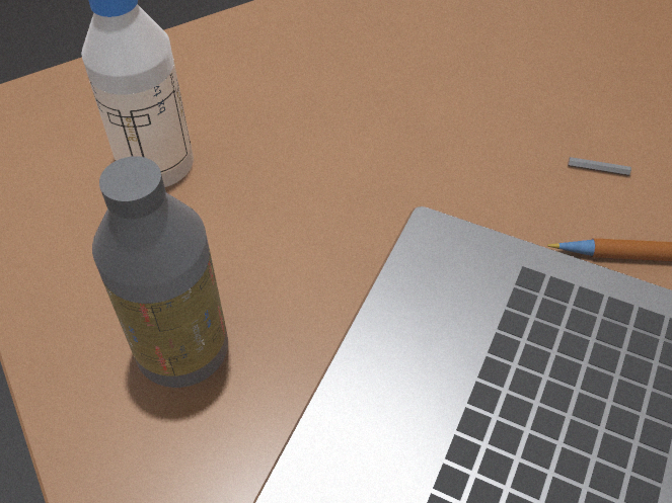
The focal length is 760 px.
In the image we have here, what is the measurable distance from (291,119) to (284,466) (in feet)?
0.982

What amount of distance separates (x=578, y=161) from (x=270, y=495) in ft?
1.118

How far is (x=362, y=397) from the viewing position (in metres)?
0.454

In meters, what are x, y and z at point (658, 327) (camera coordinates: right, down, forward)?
(0.201, 0.047, 0.484)

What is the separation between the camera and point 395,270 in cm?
51.2

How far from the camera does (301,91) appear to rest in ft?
2.106

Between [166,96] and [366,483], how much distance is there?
287mm

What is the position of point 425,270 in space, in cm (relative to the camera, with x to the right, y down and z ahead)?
(6.0, 1.3, 51.2)

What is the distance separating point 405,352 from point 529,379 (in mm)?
75

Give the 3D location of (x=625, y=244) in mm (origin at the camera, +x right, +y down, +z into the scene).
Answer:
(196, -5, 524)

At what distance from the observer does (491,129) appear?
24.15 inches

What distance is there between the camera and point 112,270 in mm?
385

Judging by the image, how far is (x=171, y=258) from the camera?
38.4 cm

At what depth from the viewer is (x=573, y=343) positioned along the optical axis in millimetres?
476

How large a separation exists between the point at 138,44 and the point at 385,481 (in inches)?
12.18

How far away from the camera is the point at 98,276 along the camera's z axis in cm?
52.3

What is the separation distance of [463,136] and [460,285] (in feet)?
0.512

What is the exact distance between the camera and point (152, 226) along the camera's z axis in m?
0.374
